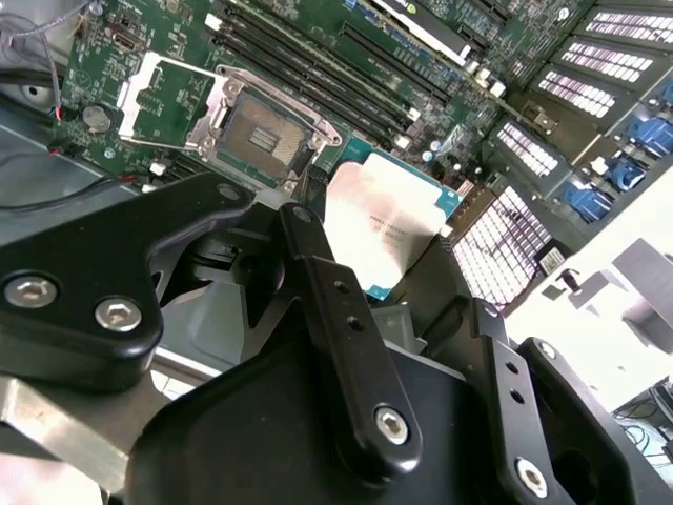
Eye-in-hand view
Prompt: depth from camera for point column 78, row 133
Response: 31.8 centimeters.

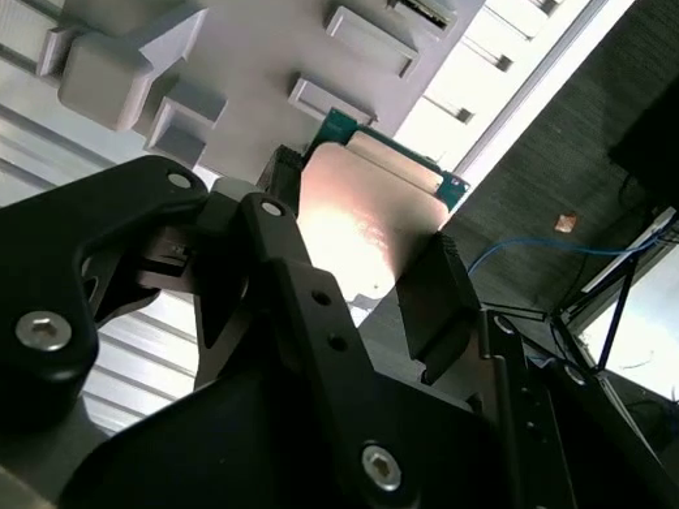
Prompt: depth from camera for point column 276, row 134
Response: 34.5 centimeters.

